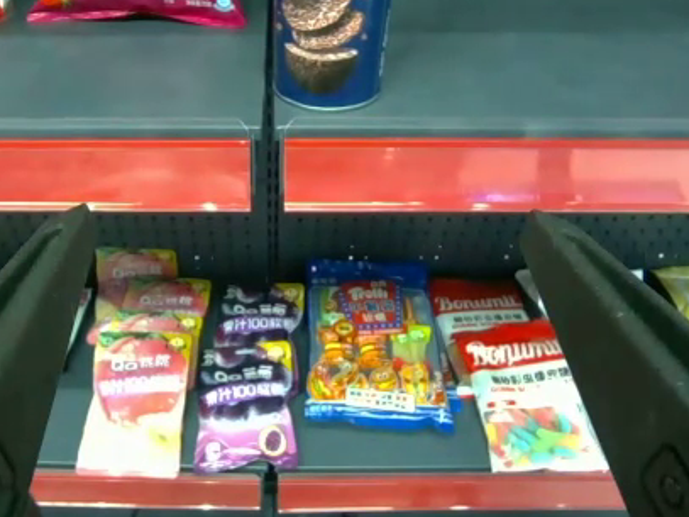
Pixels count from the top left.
Find which of point column 173, row 127 and the snack packets seen at column 236, row 380 lies farther from the camera.
Answer: The snack packets seen at column 236, row 380
Where along the depth axis is point column 137, row 431, counting from the camera?
Answer: 22.7 inches
How far from the camera would you say point column 188, row 473 is?
Answer: 22.2 inches
Okay, point column 259, row 438 versus point column 456, row 197: which one's closer to the camera?
Answer: Point column 456, row 197
What's the depth to point column 195, row 460?
Answer: 22.5 inches
Quick one: depth of point column 66, row 450?
Answer: 22.4 inches
